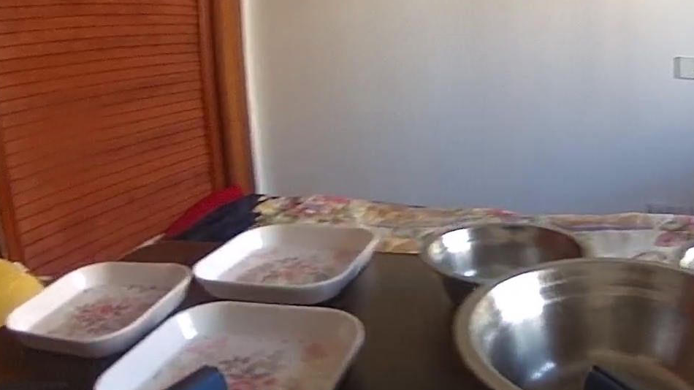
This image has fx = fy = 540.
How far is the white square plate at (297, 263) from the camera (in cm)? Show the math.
True size ≈ 14.4 cm
Opposite edges: (196, 264), (367, 264)
Size in pixels = 367 - 196 = 171 px
Depth = focal length × true size / size in pixels = 540 × 14.4 / 171 = 45.5 cm
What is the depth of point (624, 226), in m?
1.343
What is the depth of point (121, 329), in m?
0.329
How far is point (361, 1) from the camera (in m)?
2.127
